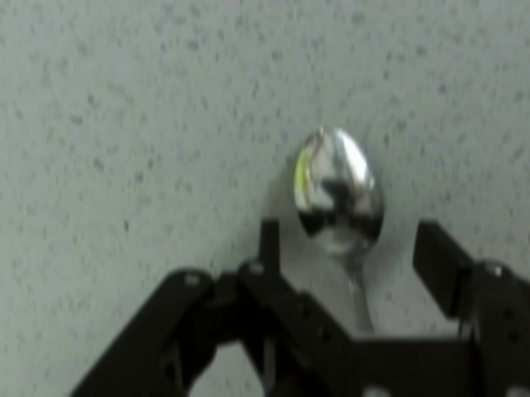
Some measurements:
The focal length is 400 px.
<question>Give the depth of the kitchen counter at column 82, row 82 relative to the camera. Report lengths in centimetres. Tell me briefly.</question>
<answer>14.6cm.</answer>
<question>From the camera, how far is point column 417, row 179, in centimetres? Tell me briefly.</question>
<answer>I'd say 16.2cm.</answer>
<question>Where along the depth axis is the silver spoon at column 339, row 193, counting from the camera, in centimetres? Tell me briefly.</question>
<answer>About 15.4cm from the camera.</answer>
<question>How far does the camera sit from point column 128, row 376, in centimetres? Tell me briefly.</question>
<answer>About 8.2cm.</answer>
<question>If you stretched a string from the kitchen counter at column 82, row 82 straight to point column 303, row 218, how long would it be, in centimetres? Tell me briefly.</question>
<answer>They're about 9.5cm apart.</answer>
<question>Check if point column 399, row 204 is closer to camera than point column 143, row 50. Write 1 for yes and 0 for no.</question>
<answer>0</answer>
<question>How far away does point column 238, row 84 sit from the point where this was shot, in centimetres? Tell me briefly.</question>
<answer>14.6cm from the camera.</answer>
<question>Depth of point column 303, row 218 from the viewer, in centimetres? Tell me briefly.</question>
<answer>16.0cm, roughly.</answer>
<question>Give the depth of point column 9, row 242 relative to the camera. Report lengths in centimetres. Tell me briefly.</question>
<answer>The camera is 17.2cm from point column 9, row 242.</answer>
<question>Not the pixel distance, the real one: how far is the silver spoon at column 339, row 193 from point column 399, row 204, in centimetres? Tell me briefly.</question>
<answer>My estimate is 3.0cm.</answer>
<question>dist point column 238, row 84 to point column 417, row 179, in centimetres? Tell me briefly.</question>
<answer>Just about 8.0cm.</answer>
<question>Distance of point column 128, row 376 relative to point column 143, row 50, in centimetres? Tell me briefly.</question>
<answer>About 10.7cm.</answer>
